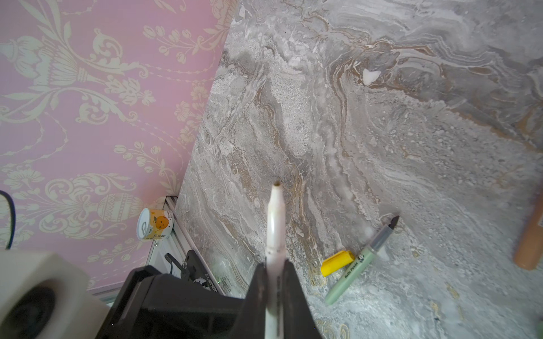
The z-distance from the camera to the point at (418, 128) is 190mm.
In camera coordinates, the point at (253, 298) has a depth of 70mm.
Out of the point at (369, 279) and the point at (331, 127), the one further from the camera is the point at (331, 127).
